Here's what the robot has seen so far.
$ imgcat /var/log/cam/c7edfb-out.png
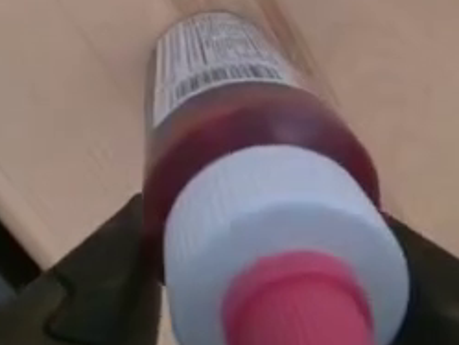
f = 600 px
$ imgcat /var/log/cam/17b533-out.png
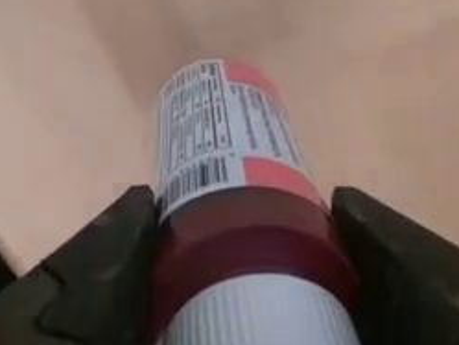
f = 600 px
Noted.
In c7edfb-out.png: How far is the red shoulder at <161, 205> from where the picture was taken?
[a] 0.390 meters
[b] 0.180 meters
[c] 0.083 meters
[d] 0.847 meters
[c]
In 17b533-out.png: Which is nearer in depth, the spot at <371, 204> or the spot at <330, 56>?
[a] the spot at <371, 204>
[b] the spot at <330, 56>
[a]
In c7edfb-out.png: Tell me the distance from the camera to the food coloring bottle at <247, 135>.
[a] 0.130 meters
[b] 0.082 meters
[b]
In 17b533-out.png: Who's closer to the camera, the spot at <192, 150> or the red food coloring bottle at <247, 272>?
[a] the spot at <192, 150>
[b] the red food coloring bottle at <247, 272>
[b]
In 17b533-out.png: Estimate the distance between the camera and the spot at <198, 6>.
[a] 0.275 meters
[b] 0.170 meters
[b]
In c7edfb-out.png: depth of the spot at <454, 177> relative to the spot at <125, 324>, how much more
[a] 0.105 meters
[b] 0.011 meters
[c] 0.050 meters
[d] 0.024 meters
[a]
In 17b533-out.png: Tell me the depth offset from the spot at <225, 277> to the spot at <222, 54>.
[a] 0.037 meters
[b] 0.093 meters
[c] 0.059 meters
[b]
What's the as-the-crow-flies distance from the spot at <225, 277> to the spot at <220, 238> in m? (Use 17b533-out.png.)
0.005 meters.
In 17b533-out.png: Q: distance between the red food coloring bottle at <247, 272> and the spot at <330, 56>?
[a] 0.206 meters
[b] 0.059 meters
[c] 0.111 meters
[c]
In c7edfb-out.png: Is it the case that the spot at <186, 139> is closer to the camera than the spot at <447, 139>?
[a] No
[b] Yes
[b]
